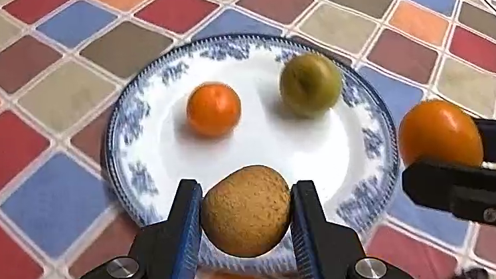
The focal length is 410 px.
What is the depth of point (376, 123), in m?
0.310
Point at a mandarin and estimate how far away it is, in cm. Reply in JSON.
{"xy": [212, 109], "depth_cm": 28.5}
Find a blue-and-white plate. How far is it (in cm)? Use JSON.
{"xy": [374, 123], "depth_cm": 31.0}
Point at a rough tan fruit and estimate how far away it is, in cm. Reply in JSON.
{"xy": [246, 219], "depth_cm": 10.5}
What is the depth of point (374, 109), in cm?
31.9
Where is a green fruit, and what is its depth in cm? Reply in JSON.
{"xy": [311, 84], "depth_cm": 29.8}
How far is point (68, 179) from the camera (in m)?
0.269
